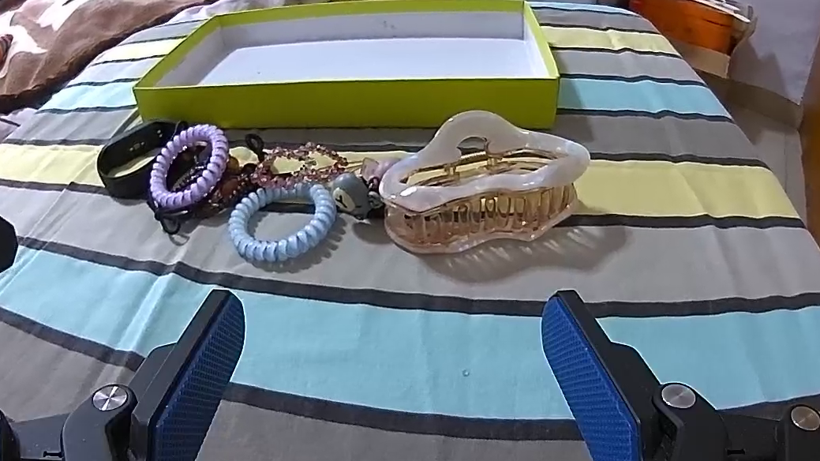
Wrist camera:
### Is the green box at (350, 100) a place that the large cream hair clip reaches by moving closer to the camera or farther from the camera? Return JSON.
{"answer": "farther"}

### If the robot picked up the green box at (350, 100) and carried it over to the large cream hair clip, would it move up or down in the image? Return JSON.
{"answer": "down"}

### The green box at (350, 100) doesn't move. Which way, right or left, does the large cream hair clip need to travel in the image to reach it? Return JSON.
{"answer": "left"}

### is a 10 cm opening between the fingers too small for the large cream hair clip? Return JSON.
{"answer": false}

